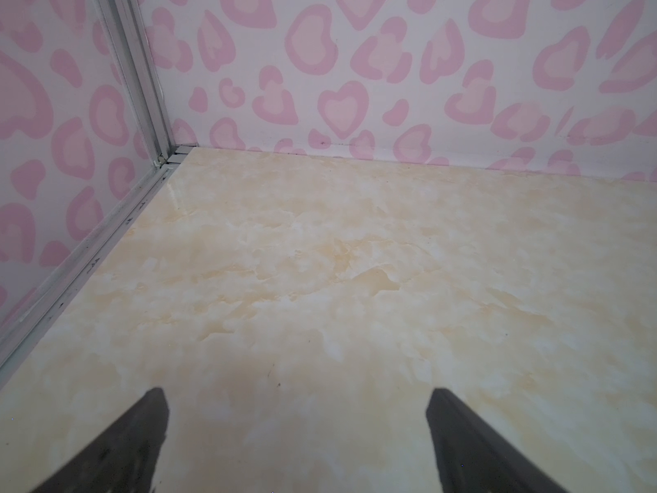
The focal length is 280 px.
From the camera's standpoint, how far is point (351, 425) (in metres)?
0.180

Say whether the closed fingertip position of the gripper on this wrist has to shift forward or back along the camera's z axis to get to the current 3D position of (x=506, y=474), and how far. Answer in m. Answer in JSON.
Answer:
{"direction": "back", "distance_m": 0.028}

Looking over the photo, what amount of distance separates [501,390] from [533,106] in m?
0.376

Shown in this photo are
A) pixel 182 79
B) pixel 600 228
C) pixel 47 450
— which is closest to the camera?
pixel 47 450

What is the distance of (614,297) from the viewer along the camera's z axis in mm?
283

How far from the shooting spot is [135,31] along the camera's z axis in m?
0.331

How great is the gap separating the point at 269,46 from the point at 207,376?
381mm

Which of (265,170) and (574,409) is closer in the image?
(574,409)

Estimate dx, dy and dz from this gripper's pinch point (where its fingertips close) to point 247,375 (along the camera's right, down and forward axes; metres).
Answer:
(-0.047, 0.036, 0.099)

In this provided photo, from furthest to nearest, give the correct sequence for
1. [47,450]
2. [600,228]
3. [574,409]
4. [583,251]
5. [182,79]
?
[182,79], [600,228], [583,251], [574,409], [47,450]

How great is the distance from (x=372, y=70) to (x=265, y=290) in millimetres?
317

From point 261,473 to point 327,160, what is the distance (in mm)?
357

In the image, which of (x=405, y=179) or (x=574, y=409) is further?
(x=405, y=179)

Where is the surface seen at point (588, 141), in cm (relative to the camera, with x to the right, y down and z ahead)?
(36.9, -14.2, 44.3)

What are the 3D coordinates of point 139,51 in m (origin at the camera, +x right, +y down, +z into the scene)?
(-0.256, -0.247, 0.344)

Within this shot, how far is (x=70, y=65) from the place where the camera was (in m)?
0.278

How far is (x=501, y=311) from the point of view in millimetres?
258

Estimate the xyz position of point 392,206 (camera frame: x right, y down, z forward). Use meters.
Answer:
(0.076, -0.046, 0.350)

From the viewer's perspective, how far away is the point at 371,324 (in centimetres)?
23.3

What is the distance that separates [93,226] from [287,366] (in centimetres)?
32.5

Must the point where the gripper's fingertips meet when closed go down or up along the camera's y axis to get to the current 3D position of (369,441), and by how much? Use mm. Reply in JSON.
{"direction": "down", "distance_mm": 63}

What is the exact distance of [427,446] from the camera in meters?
0.179

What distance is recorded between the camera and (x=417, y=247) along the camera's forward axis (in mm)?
303

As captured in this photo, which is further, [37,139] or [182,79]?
[182,79]

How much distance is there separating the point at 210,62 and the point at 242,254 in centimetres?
28.4

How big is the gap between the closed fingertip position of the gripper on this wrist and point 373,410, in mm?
116

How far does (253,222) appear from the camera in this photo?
0.305m
